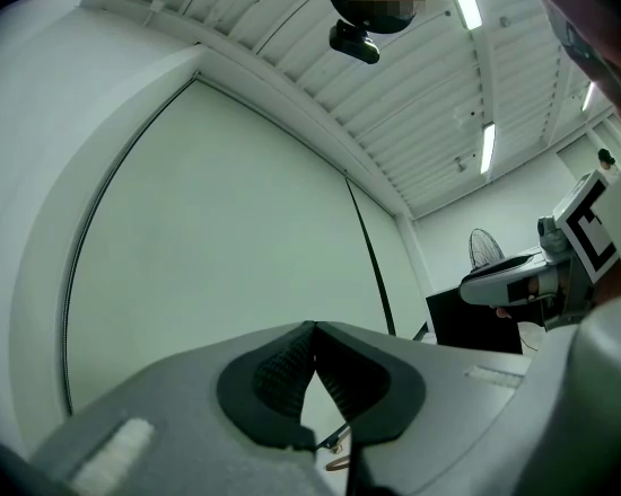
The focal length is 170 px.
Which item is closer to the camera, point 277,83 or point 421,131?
point 277,83

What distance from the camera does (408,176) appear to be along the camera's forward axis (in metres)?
2.476

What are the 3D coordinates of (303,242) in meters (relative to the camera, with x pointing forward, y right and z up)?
(0.914, -0.040, 0.027)

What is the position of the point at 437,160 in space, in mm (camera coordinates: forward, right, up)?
(2170, 2044, 1385)

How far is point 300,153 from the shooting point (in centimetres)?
131.5

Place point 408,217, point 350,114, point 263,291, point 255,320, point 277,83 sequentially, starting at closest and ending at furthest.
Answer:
1. point 255,320
2. point 263,291
3. point 277,83
4. point 350,114
5. point 408,217

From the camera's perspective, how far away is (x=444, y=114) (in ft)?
4.738

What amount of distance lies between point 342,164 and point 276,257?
5.079ft

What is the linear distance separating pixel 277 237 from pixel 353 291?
2.101 ft

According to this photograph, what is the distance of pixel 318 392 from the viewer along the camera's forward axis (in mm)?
623

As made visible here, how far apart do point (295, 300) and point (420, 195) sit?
11.288 ft

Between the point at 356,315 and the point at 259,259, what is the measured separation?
27.92 inches

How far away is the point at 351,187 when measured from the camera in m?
1.905

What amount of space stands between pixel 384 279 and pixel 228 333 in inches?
56.54

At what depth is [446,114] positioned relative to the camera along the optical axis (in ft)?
4.723

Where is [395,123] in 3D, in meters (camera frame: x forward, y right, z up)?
(1.620, 1.023, 1.478)

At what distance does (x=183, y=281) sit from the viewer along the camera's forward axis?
442 millimetres

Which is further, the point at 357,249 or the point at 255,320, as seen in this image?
the point at 357,249

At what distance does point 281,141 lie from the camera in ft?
3.856

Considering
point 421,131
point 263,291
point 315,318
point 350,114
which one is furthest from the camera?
point 421,131

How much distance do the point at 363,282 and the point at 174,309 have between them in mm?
1147

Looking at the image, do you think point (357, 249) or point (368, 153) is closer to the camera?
point (357, 249)

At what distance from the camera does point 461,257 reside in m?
2.678
